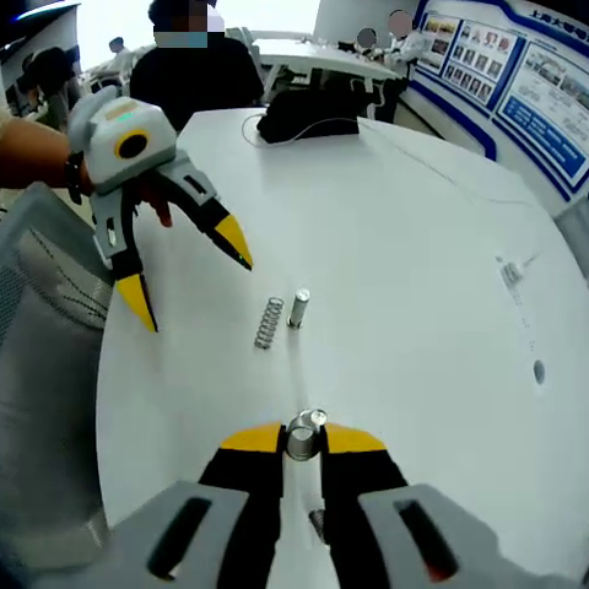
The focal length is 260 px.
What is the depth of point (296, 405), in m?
0.223
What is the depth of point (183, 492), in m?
0.048
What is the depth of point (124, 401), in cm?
19.6
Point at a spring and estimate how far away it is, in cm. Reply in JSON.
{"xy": [270, 318], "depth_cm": 25.5}
